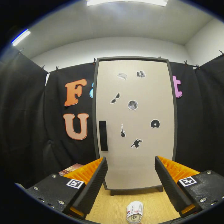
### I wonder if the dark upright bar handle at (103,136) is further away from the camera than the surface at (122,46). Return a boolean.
false

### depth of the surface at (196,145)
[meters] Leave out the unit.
0.772

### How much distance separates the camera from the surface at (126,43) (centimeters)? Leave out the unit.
122.9

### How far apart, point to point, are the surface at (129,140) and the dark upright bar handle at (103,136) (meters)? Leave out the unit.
0.109

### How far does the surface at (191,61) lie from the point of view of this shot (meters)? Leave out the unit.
1.063

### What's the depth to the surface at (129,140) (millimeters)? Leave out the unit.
404

